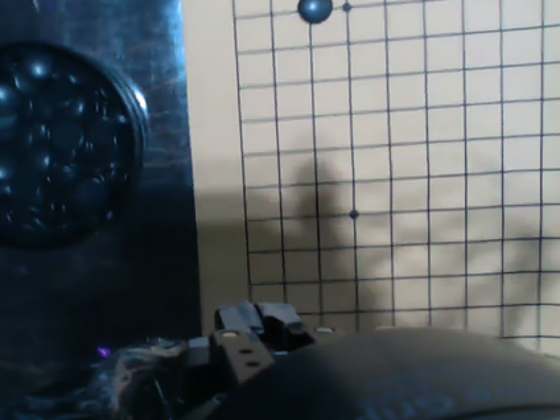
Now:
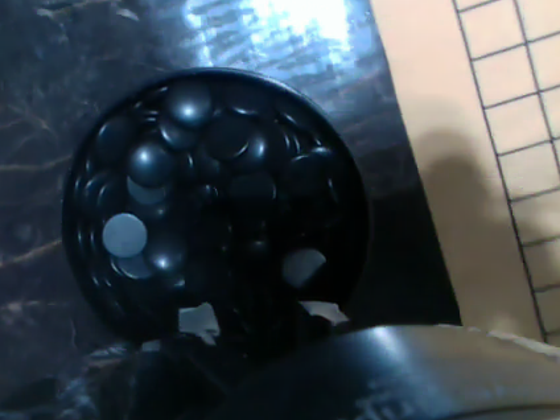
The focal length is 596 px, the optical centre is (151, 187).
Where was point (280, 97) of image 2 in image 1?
[100, 78]
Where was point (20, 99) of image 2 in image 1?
out of view
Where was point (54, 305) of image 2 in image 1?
out of view
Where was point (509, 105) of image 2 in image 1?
[253, 122]
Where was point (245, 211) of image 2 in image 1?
[61, 148]
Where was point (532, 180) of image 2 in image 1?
[259, 176]
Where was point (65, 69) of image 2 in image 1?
out of view
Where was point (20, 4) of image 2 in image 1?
out of view
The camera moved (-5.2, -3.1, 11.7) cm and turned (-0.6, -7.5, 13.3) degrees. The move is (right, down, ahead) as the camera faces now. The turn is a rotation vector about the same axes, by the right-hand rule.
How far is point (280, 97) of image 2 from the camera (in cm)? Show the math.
Match in image 1: (100, 78)
Lens distortion: small
Without the rotation = (100, 78) rotated by (0.6, 7.5, -13.3) degrees = (153, 78)
Disparity in x = 153 − 280 = -127 px
Pixels from centre = 153 − 151 = 2 px
Depth = (focal length × move right − pixels from centre × move ahead) ÷ disparity = (596 × (-5.2) − 2 × 11.7) ÷ (-127) = (-3099.2 − 23.4) ÷ (-127) = -3122.6 ÷ (-127) = 24.6 cm
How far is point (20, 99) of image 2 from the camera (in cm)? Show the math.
Match in image 1: out of view, so can't triangulate
Depth by eye ≈ 30.4 cm
